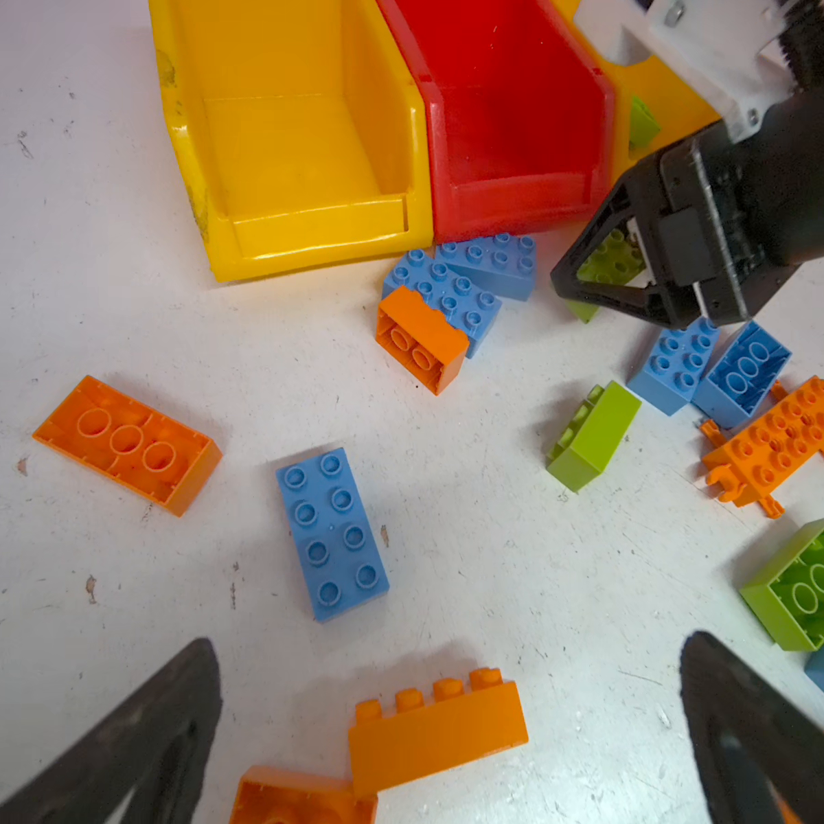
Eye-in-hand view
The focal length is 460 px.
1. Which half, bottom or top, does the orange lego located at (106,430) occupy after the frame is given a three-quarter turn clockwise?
Bottom.
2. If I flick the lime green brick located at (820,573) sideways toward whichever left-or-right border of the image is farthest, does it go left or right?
Left.
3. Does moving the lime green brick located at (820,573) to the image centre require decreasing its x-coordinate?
Yes.
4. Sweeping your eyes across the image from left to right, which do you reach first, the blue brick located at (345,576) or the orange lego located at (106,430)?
The orange lego.
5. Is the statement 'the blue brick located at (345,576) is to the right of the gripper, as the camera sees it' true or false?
False.
